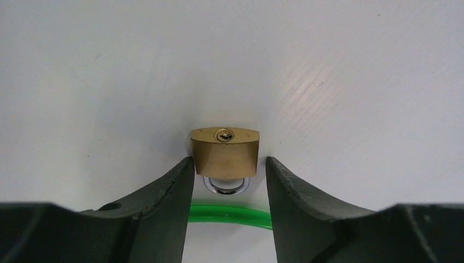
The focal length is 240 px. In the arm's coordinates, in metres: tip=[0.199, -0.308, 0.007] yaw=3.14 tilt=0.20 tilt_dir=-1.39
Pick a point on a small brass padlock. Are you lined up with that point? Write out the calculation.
Small brass padlock: pixel (224, 146)
Spot straight below the gripper: (229, 159)
Offset right in the image ≈ -0.002 m
Offset up in the image ≈ 0.024 m
Image right, in the arm's axes = (cos(yaw), sin(yaw)) = (cos(3.14), sin(3.14)) = (-1.000, 0.002)
Image up, in the arm's axes = (-sin(yaw), cos(yaw)) = (-0.002, -1.000)
Move = offset right × image right + offset up × image up = -0.002 × (-1.000, 0.002) + 0.024 × (-0.002, -1.000) = (0.002, -0.024) m
New position = tip + move = (0.199, -0.308) + (0.002, -0.024) = (0.201, -0.332) m
Distance to move = √(0.002² + (-0.024)²) = 0.024 m
Lined up (within 0.02 m)? 0.024 ≥ 0.02, so no
